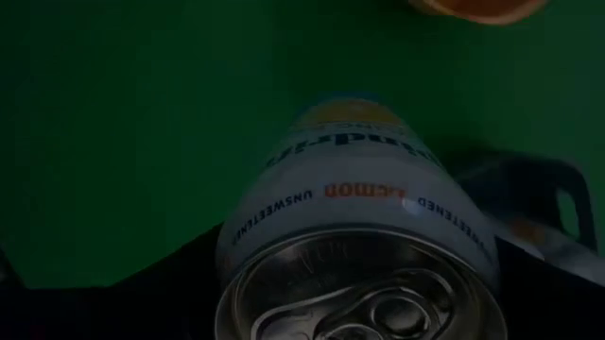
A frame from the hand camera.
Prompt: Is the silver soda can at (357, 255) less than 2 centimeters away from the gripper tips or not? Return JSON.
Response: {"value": false}

